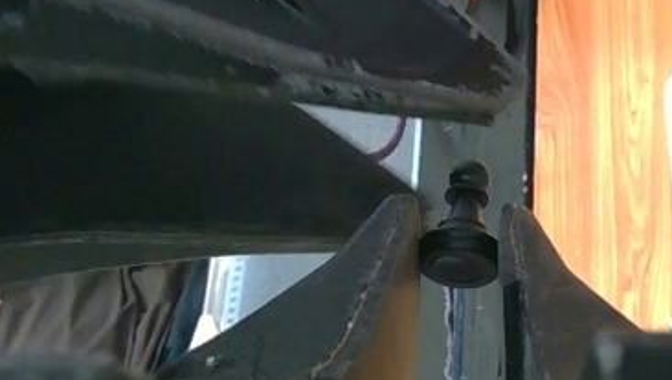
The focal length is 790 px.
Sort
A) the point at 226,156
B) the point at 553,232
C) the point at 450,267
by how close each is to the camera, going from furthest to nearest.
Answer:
the point at 553,232 > the point at 226,156 > the point at 450,267

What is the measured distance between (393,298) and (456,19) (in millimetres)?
55

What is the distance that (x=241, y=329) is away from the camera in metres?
0.090

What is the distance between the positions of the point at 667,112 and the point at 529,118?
0.115 metres

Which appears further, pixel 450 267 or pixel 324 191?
pixel 324 191

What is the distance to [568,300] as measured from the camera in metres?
0.091

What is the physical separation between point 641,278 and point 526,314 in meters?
0.298

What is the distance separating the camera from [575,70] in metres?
0.434

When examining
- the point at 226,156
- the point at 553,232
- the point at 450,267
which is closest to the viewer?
the point at 450,267

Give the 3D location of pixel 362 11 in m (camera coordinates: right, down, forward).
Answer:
(0.005, -0.029, 0.129)

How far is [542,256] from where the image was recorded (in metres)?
0.107

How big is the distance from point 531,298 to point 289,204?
0.259 ft

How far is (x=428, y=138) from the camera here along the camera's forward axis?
1.847ft

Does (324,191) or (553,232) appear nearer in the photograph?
(324,191)

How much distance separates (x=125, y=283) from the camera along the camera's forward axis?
1183 millimetres

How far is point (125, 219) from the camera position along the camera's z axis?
0.504 ft

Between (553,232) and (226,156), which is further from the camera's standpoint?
(553,232)

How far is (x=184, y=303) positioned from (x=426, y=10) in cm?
101.7

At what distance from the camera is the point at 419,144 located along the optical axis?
22.55 inches

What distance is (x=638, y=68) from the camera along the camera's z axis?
0.386m

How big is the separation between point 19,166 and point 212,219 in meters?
0.034

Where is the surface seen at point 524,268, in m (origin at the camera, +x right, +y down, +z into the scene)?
(0.025, 0.010, 0.102)

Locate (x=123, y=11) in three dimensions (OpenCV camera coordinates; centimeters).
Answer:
(-2.7, -2.3, 10.8)
